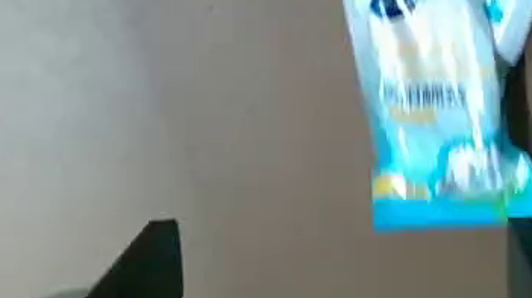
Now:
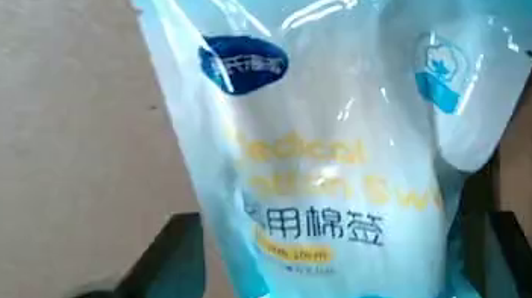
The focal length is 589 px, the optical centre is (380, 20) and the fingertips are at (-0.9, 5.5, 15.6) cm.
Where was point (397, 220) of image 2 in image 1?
[473, 89]
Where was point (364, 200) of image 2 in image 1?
[455, 78]
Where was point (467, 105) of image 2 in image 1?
[507, 19]
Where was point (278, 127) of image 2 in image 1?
[408, 41]
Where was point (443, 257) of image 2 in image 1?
[499, 113]
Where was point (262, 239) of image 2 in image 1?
[396, 109]
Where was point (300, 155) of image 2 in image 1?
[420, 55]
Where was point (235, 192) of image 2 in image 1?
[380, 84]
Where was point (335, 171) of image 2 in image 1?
[438, 63]
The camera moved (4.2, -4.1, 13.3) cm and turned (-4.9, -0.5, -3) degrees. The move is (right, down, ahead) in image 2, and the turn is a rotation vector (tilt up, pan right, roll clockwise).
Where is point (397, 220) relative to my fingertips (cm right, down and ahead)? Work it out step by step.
Match in image 1: (473, 89)
Lens distortion: small
Corrected for the turn = (473, 89) rotated by (4.9, 0.5, 3) degrees = (475, 43)
Disparity in y = 43 - 220 = -177 px
Pixels from centre = 43 - 20 = 23 px
Depth = (focal length * move down - pixels from centre * move ahead) / disparity = (589 * (-4.1) - 23 * 13.3) / (-177) = (-2414.9 - 305.9) / (-177) = -2720.8 / (-177) = 15.4 cm
Right of the camera = (x - centre x) * depth / focal length = (397 - 380) * 15.4 / 589 = 0.4 cm
Down from the camera = (y - centre y) * depth / focal length = (220 - 20) * 15.4 / 589 = 5.2 cm
From the fingertips = (right, down, depth) - fingertips = (0.4, 5.2, 15.4) - (-0.9, 5.5, 15.6) = (1.3, -0.3, -0.2) cm
Is that point where the fingertips would close? yes
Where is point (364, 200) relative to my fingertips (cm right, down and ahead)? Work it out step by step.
Match in image 1: (455, 78)
Lens distortion: small
Corrected for the turn = (455, 78) rotated by (4.9, 0.5, 3) degrees = (458, 31)
Disparity in y = 31 - 200 = -169 px
Pixels from centre = 31 - 20 = 11 px
Depth = (focal length * move down - pixels from centre * move ahead) / disparity = (589 * (-4.1) - 11 * 13.3) / (-169) = (-2414.9 - 146.3) / (-169) = -2561.2 / (-169) = 15.2 cm
Right of the camera = (x - centre x) * depth / focal length = (364 - 380) * 15.2 / 589 = -0.4 cm
Down from the camera = (y - centre y) * depth / focal length = (200 - 20) * 15.2 / 589 = 4.6 cm
From the fingertips = (right, down, depth) - fingertips = (-0.4, 4.6, 15.2) - (-0.9, 5.5, 15.6) = (0.5, -0.9, -0.4) cm
Is that point where the fingertips would close? yes
